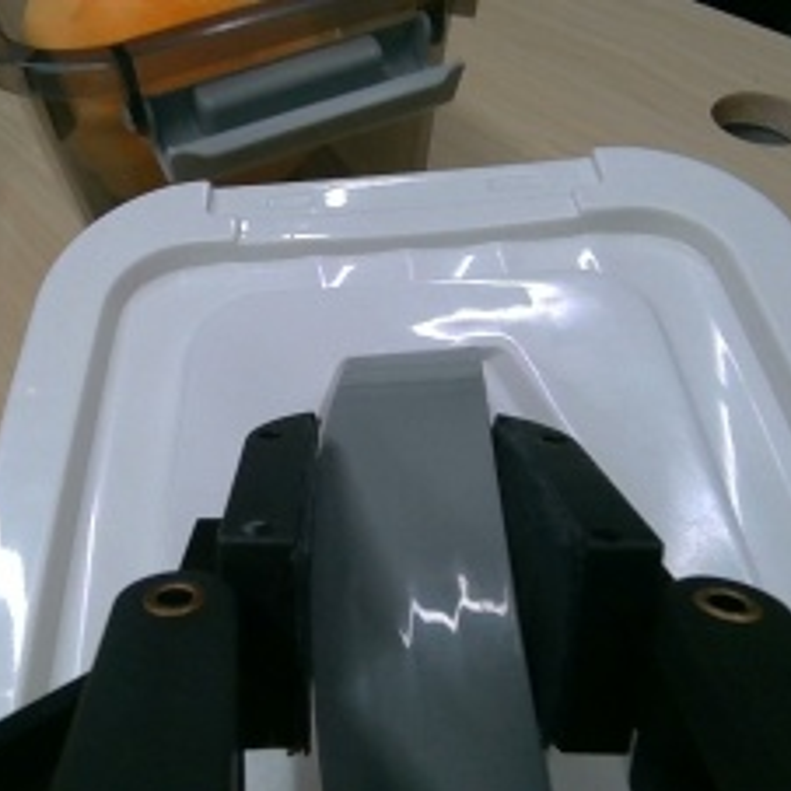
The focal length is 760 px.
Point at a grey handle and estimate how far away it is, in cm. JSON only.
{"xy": [264, 113], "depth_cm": 21.9}
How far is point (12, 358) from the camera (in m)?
0.309
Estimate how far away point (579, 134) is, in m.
0.384
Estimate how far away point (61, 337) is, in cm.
15.9
